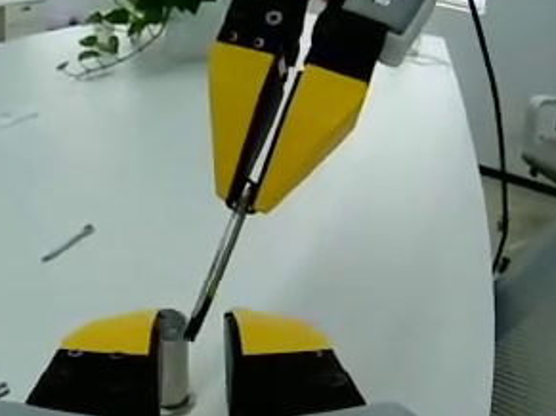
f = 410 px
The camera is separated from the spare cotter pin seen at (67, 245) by 0.274 m.
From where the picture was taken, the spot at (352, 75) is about 0.112 m away.
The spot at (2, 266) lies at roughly 0.238 m from the camera.
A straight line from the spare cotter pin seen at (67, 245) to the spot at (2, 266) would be 0.054 m long.
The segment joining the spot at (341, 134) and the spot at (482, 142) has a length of 2.395 m.
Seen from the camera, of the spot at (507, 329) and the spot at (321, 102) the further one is the spot at (507, 329).
